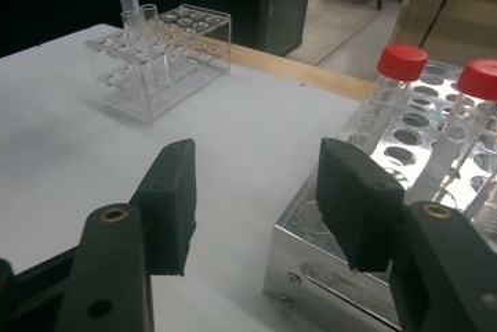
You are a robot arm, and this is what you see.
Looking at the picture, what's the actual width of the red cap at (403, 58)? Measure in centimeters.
For the red cap at (403, 58), the width is 2.0 centimeters.

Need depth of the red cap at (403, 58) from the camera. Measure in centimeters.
The scene depth at the red cap at (403, 58) is 14.2 centimeters.

